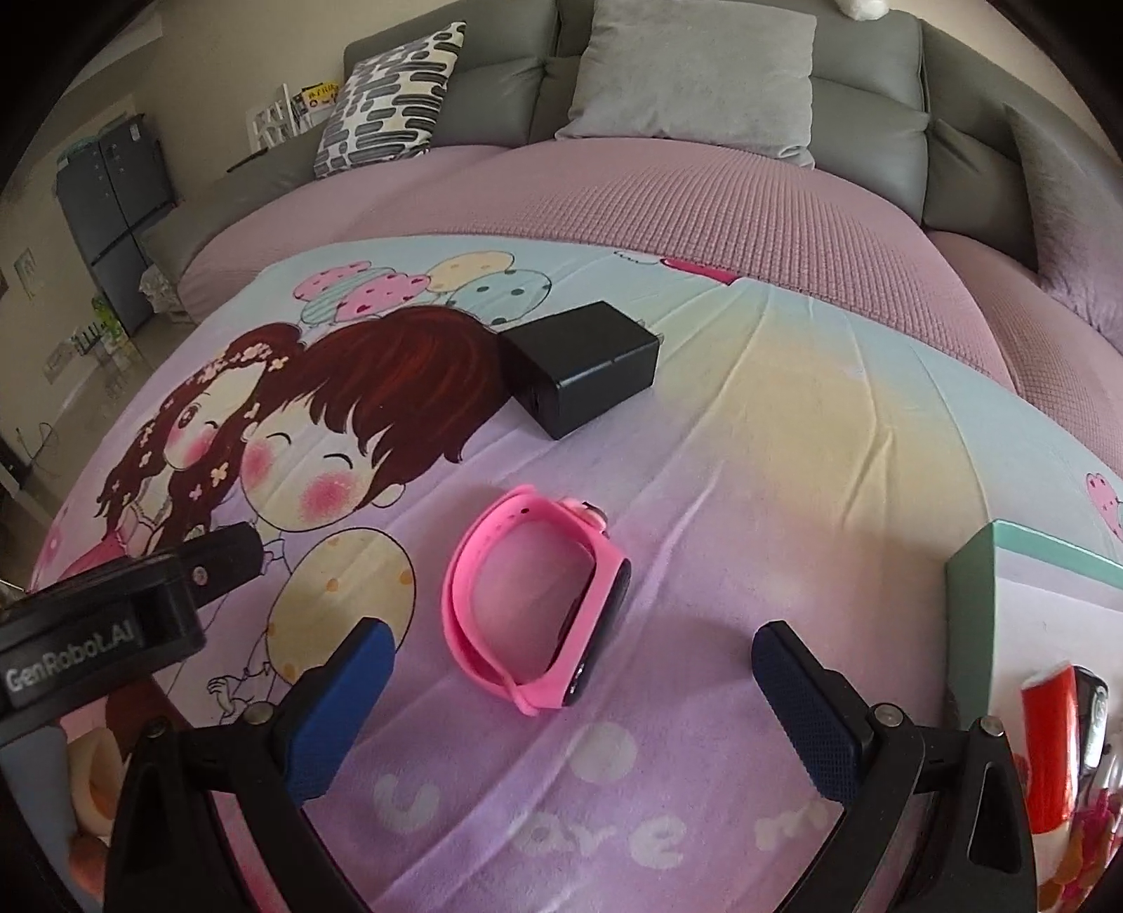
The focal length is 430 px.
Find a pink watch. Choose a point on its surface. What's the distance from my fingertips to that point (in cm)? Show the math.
Where the fingertips would meet: pixel (572, 614), depth ≈ 12.9 cm
Pink watch: pixel (559, 686), depth ≈ 10.0 cm
Forward = object depth − fingertip depth = 10.0 − 12.9 = -2.9 cm
Right of the fingertips ≈ -0.3 cm
Down from the fingertips ≈ 1.1 cm
Straight-line distance = √(forward² + right² + down²) = √((-2.9)² + (-0.3)² + 1.1²) = 3.1 cm
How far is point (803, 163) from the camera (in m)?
0.421
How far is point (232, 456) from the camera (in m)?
0.173
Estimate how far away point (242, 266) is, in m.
0.526
